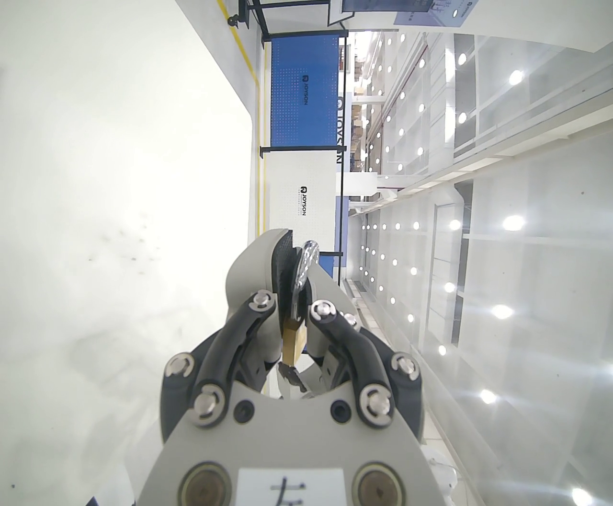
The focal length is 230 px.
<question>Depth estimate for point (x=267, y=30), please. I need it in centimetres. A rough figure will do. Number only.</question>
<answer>284</answer>
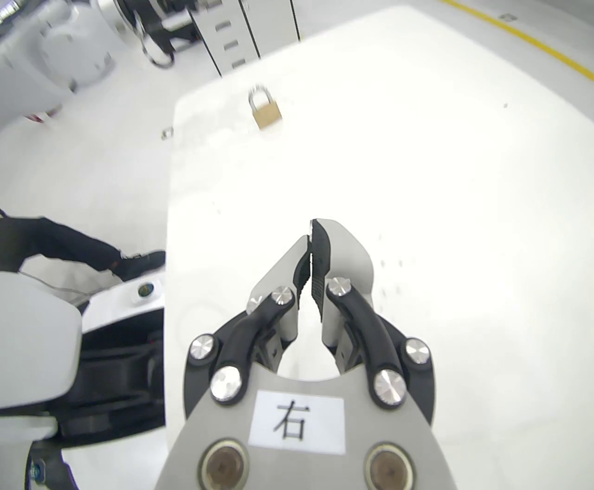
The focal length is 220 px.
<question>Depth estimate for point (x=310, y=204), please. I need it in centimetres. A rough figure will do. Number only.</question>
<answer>29</answer>
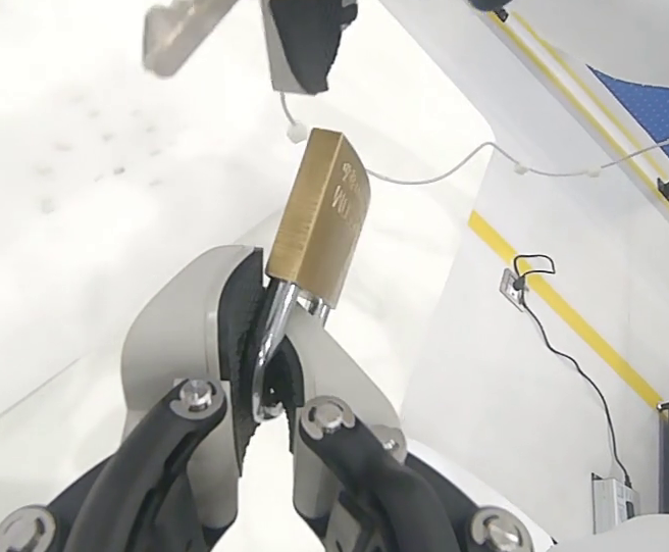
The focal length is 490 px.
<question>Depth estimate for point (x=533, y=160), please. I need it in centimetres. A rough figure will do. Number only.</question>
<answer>237</answer>
